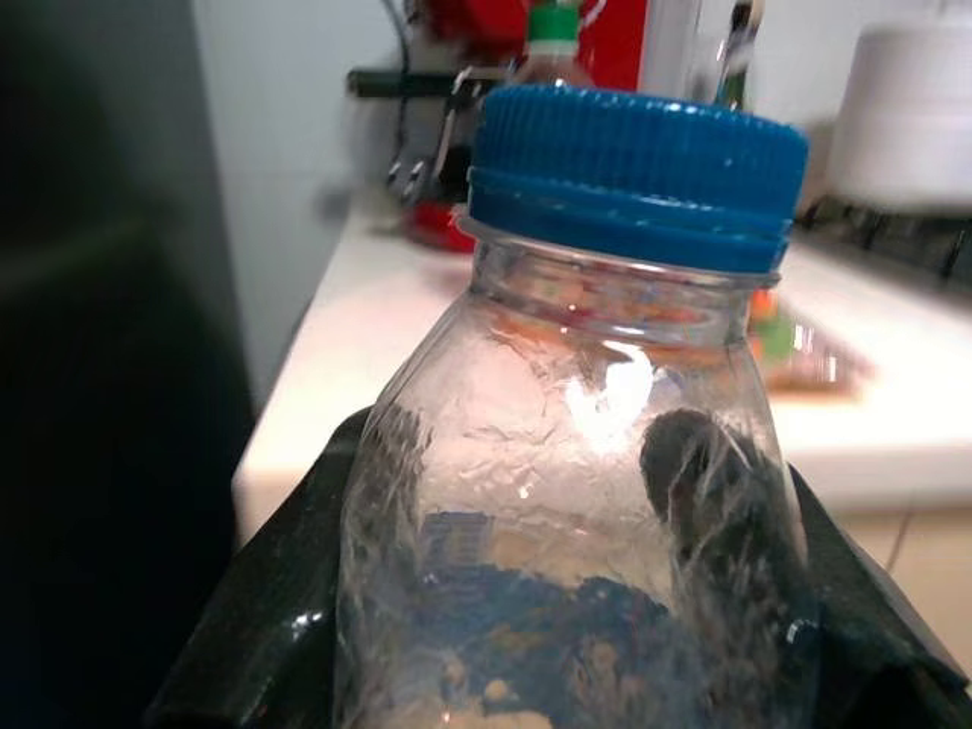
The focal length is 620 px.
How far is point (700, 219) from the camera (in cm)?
6.0
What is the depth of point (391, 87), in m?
0.603
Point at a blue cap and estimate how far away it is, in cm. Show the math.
Location: (634, 169)
Endpoints: (472, 150), (796, 203)
Size in the image = sqrt((796 - 472)^2 + (203 - 150)^2) = 328 px
Actual size ≈ 3.4 cm
Distance from the camera = focal length * actual size / size in the image = 620 * 3.4 / 328 = 6.4 cm
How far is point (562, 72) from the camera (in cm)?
35.4
